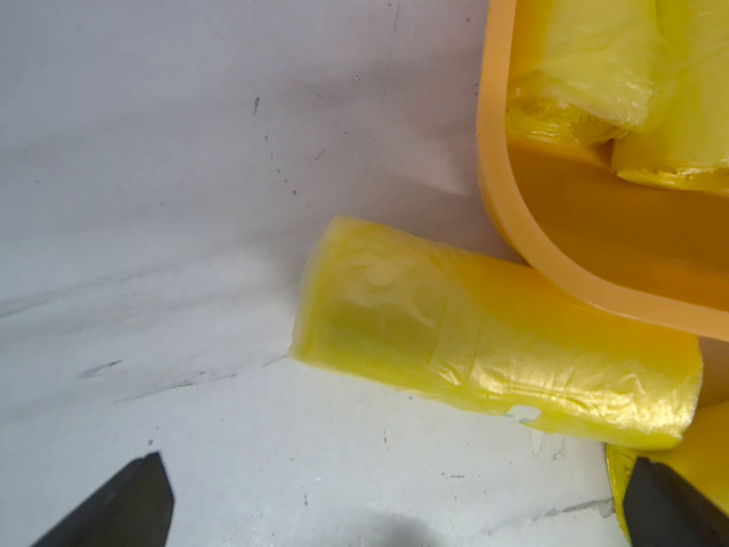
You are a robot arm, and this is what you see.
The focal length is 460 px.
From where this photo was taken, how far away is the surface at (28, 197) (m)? It's 0.201 metres away.
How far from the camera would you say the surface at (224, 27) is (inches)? 7.7 inches.
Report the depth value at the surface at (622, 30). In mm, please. Around 134 millimetres.
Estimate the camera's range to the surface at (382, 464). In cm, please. 19.4 centimetres.
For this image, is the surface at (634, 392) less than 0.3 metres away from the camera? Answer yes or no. Yes.
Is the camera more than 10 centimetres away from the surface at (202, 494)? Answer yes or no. Yes.
